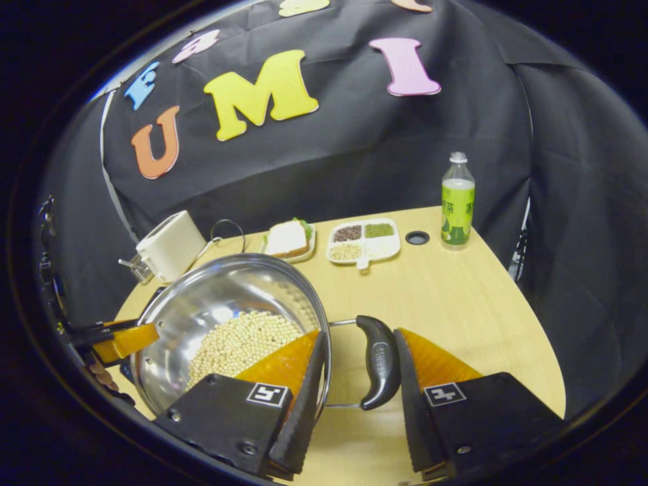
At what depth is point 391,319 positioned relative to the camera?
30.0 centimetres

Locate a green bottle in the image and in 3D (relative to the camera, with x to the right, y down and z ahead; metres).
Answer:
(457, 202), at (0.235, -0.085, 0.328)

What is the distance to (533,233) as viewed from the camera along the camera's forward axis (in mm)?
540

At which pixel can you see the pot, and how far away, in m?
(220,298), 0.268 m

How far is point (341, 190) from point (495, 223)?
0.611 metres

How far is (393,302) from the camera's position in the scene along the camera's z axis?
328 millimetres

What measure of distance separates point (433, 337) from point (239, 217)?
75.1 cm

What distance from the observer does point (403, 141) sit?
573 millimetres

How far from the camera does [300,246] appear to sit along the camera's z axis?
0.497m

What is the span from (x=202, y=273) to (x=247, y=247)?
0.365 metres

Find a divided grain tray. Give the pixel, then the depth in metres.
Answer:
[364, 241], 0.474 metres

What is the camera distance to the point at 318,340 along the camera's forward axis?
0.121 m

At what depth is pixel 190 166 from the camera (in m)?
0.661

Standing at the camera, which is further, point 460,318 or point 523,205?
point 523,205

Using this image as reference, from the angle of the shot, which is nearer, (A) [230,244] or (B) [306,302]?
(B) [306,302]

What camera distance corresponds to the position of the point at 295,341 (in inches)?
4.76

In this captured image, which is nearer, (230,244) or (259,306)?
(259,306)

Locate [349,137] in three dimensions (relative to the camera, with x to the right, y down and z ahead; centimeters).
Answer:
(6.8, -36.7, 59.1)

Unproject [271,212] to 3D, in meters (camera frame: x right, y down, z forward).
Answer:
(-0.190, -0.124, 0.760)

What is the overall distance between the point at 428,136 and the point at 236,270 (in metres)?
0.662
